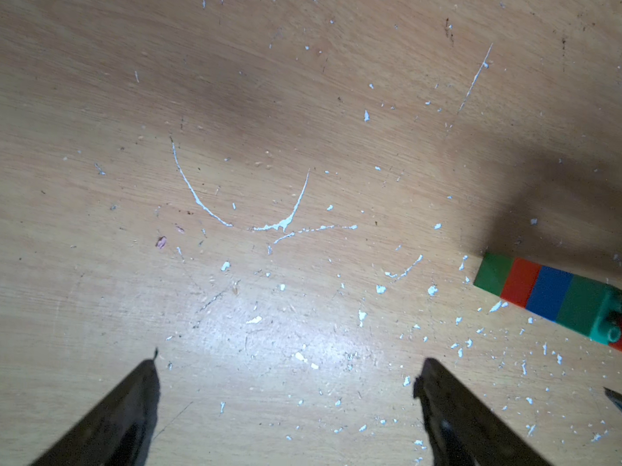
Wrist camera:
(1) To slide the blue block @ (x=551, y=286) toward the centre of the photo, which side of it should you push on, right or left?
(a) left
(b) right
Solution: (b) right
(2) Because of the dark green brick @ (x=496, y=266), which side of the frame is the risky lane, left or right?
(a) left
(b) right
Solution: (b) right
